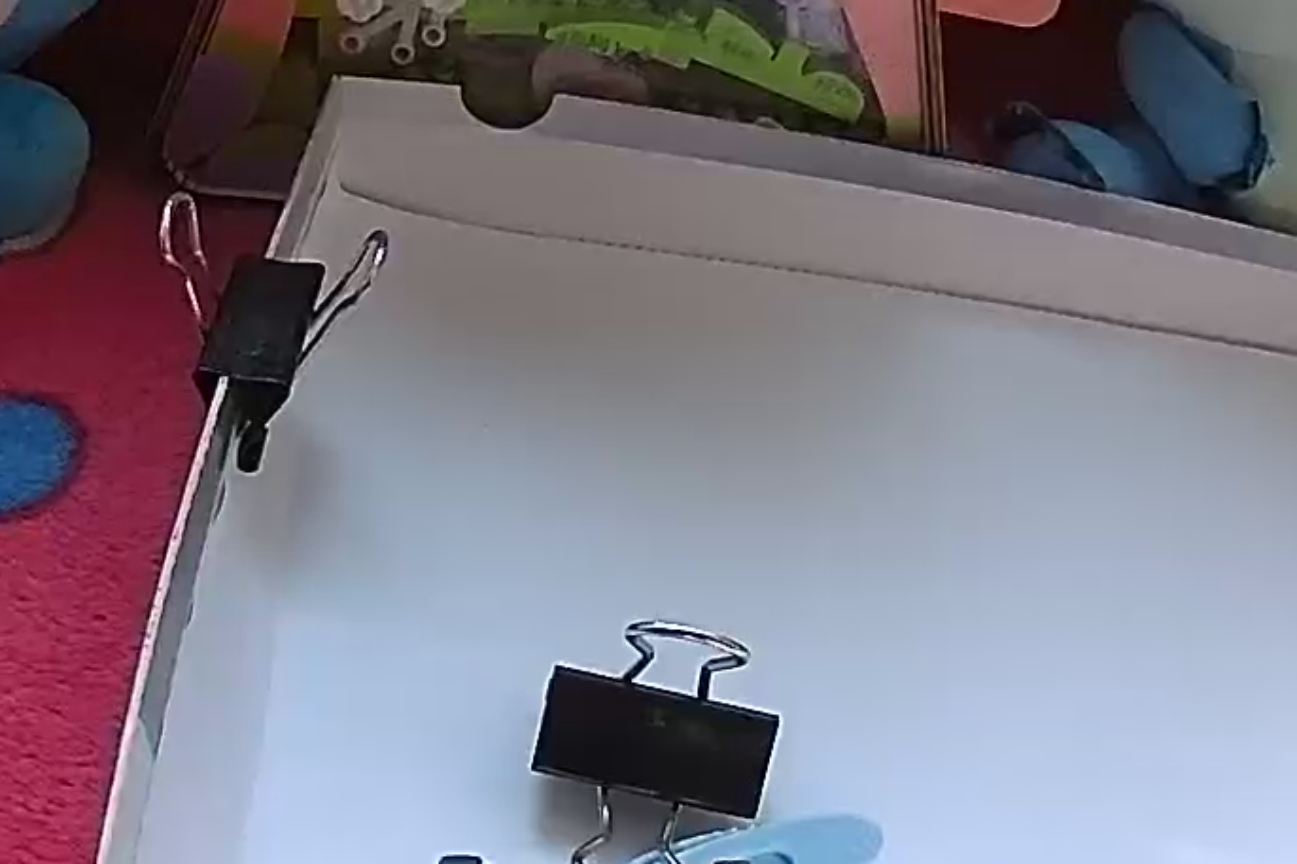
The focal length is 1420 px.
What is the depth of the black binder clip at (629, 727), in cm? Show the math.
True span ≈ 3.2 cm
Opposite edges: (538, 738), (765, 711)
Apparent span = √((765 - 538)² + (738 - 711)²) = 229 px
Depth = focal length · true span / apparent span = 1420 · 3.2 / 229 = 19.8 cm
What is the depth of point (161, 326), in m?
0.27
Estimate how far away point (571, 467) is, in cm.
25.6
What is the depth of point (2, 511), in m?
0.23
